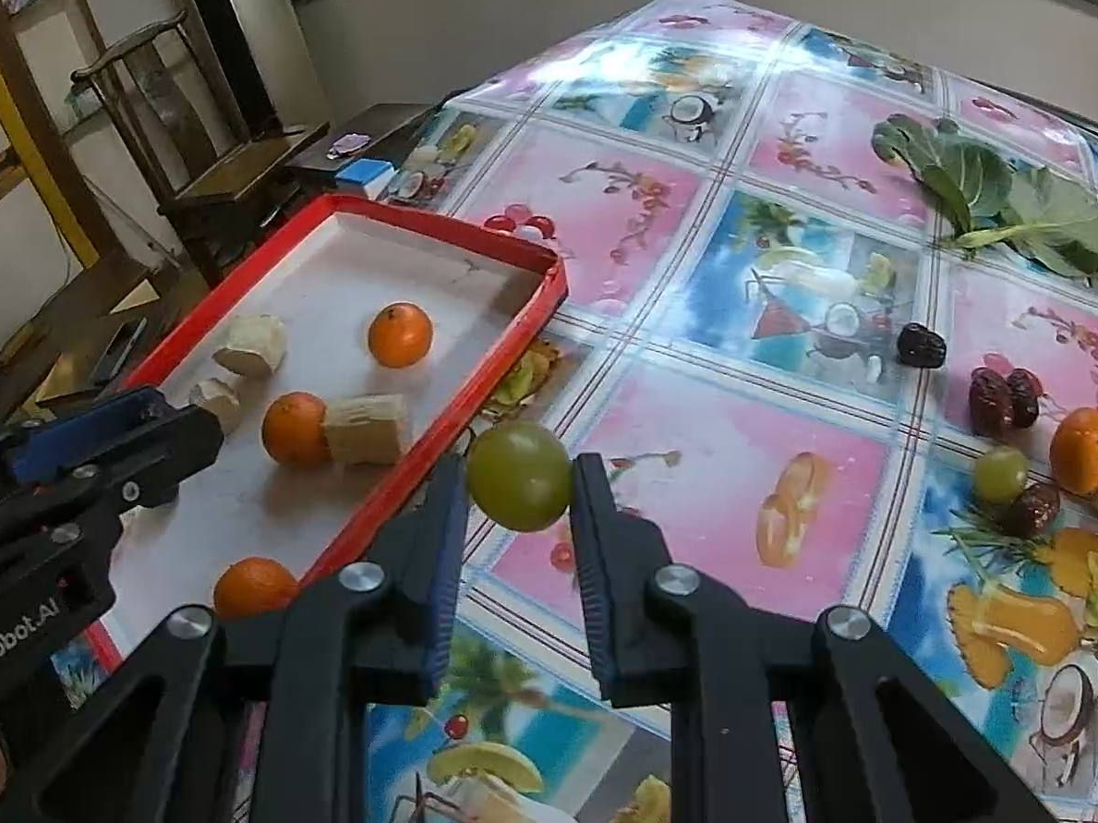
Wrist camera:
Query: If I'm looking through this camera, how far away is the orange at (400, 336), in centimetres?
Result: 27.8 cm from the camera.
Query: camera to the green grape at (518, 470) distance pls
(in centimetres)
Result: The camera is 11.4 cm from the green grape at (518, 470).
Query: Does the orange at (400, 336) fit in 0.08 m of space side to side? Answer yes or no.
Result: yes
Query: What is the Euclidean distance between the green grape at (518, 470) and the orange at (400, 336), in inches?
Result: Close to 6.9 in.
